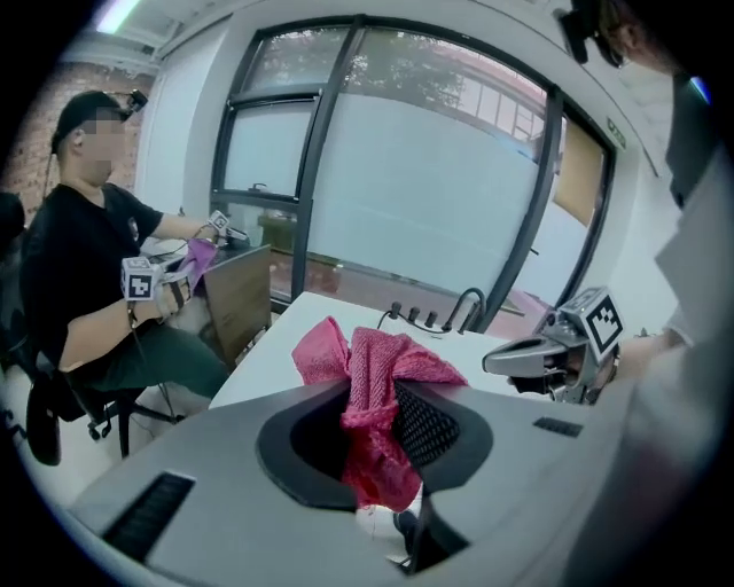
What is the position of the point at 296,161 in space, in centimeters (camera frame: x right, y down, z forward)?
(-51.0, -94.0, 100.6)

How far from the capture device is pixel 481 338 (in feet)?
2.943

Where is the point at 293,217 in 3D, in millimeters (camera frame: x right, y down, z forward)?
(-579, -585, 1212)

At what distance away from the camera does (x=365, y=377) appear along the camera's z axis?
85 mm

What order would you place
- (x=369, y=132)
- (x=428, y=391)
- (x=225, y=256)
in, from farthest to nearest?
1. (x=369, y=132)
2. (x=225, y=256)
3. (x=428, y=391)

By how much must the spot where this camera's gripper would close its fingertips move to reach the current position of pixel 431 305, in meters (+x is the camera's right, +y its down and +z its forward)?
(0.521, 0.051, 1.287)

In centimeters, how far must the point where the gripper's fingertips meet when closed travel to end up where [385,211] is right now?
119.2

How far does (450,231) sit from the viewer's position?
3.685ft

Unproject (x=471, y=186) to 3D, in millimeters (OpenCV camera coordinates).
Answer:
(707, -731, 972)

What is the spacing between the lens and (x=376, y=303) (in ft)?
4.752

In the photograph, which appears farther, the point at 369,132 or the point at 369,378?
the point at 369,132

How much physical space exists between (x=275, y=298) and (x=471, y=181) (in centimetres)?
180.8

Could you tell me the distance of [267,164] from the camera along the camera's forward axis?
3.363ft

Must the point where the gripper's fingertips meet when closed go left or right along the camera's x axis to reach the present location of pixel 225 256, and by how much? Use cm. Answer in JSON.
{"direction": "left", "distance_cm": 63.0}

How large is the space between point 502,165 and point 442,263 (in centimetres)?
85.6

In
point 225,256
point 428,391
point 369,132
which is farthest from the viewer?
point 369,132

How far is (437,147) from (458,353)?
1269mm

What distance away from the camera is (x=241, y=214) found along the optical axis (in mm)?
1255

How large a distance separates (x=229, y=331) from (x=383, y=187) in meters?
1.248

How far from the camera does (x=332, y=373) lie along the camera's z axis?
0.096m

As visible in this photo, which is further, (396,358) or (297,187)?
(297,187)

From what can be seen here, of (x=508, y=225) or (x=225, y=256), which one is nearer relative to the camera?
(x=225, y=256)

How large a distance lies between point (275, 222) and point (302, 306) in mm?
895

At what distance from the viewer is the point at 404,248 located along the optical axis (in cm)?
121.9

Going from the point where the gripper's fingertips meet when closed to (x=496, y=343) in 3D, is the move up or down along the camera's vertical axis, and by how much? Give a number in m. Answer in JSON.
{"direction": "down", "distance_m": 0.249}

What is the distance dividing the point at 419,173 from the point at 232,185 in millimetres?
1494

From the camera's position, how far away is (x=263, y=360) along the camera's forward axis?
488 mm
